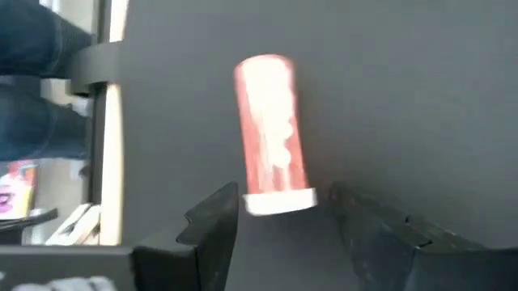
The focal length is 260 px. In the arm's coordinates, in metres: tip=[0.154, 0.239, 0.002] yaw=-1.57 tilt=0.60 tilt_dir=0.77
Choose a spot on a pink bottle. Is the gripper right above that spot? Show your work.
Pink bottle: at (269, 128)
Spot straight below the gripper: (285, 191)
Error right in the picture ≈ -0.005 m
Error up in the picture ≈ 0.026 m
Picture right, in the arm's axes = (cos(yaw), sin(yaw)) = (cos(-1.57), sin(-1.57)) = (0.001, -1.000)
Picture up, in the arm's axes = (-sin(yaw), cos(yaw)) = (1.000, 0.001)
Move = error right × picture right + error up × picture up = -0.005 × (0.001, -1.000) + 0.026 × (1.000, 0.001) = (0.026, 0.005) m
New position = tip + move = (0.154, 0.239) + (0.026, 0.005) = (0.180, 0.244) m
Length of the move = √(0.026² + 0.005²) = 0.026 m
Lined up (within 0.02 m)? 0.026 ≥ 0.02, so no
